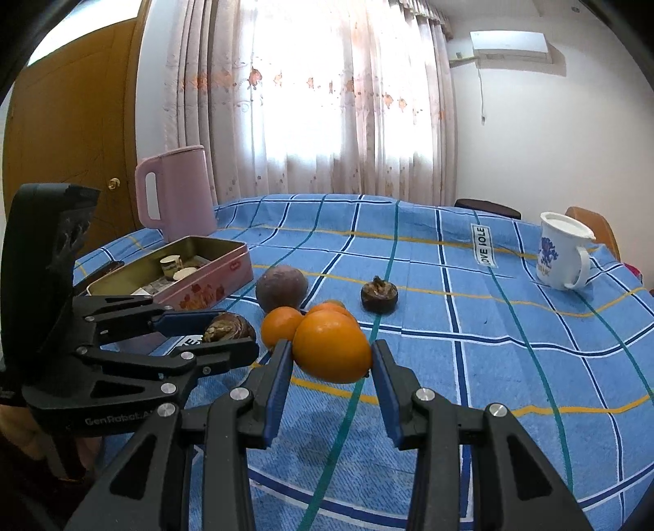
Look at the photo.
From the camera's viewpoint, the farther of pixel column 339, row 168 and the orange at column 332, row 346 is pixel column 339, row 168.
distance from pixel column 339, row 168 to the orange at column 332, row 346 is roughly 1.53 m
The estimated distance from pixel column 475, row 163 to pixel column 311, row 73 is 1.82 m.
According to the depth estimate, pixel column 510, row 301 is 0.24 m from the camera.
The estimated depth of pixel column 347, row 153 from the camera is 1.39 m.
